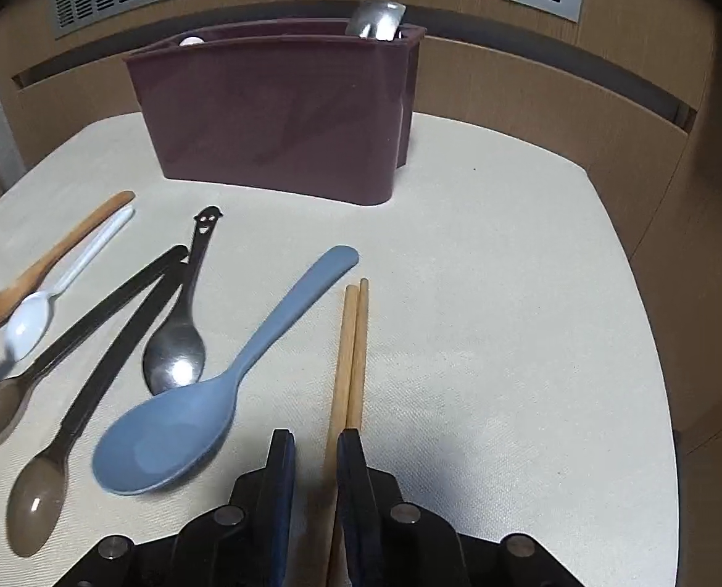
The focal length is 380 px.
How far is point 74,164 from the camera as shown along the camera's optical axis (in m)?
0.296

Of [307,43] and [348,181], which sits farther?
[348,181]

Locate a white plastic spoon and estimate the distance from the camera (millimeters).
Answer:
(39, 315), 154 millimeters

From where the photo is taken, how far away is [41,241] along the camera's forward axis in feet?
0.691

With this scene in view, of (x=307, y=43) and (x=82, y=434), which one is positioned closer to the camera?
(x=82, y=434)

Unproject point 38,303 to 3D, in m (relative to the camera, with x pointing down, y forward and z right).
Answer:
(-0.001, 0.157, -0.179)

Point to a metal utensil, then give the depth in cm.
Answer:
[376, 22], 20.3 cm

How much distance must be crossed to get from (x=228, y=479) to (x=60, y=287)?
0.163m

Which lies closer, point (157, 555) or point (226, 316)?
point (157, 555)

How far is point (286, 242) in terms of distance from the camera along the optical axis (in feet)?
0.678

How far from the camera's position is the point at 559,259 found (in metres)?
0.215

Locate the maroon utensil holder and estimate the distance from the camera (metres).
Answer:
[280,112], 0.197 metres

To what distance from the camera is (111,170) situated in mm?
276

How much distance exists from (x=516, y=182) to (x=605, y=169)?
0.486 ft

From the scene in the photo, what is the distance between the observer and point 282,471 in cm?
8.9

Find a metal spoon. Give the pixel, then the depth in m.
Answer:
(178, 346), 0.150 m

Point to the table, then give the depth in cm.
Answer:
(502, 309), 18.2 cm

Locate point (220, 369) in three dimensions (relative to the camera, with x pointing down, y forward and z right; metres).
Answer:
(0.031, 0.149, -0.059)

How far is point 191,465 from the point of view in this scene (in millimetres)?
109

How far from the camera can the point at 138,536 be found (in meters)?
0.098

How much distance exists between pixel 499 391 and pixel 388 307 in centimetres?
6.4

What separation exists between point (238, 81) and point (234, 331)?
0.470ft

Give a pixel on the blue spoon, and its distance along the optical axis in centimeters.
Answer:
(194, 414), 12.7 centimeters
